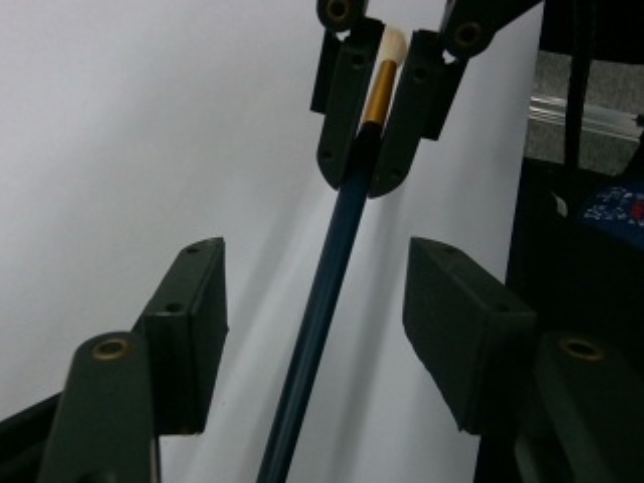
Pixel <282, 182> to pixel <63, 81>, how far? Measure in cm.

About 14.1 cm.

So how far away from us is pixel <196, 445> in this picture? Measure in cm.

Roughly 13.2 cm.

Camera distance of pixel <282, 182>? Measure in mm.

Looks like 193 mm.

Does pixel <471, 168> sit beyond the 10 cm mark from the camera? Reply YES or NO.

YES

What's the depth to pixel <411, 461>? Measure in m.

I'd say 0.134 m.

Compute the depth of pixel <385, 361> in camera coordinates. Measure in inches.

Looks like 6.0 in.

